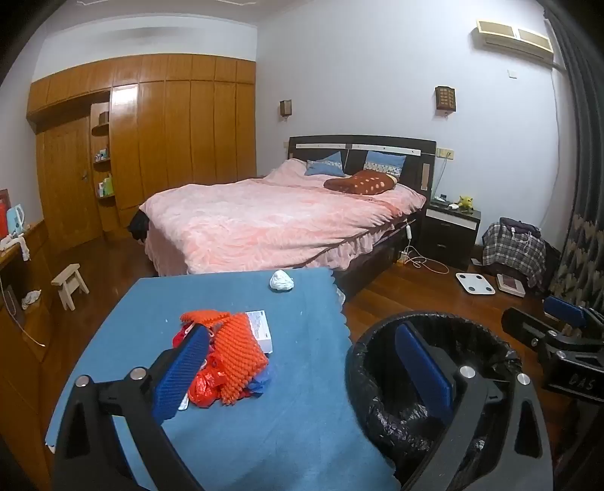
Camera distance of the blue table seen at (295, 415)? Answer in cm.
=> About 27.3 cm.
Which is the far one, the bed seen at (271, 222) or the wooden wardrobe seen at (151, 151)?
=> The wooden wardrobe is more distant.
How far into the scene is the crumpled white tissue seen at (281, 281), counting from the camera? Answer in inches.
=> About 21.6 in.
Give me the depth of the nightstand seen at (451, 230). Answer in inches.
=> That's 62.0 in.
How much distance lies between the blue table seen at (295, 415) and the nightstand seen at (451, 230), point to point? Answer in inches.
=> I'd say 72.1 in.
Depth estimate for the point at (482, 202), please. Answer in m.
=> Around 1.575 m.
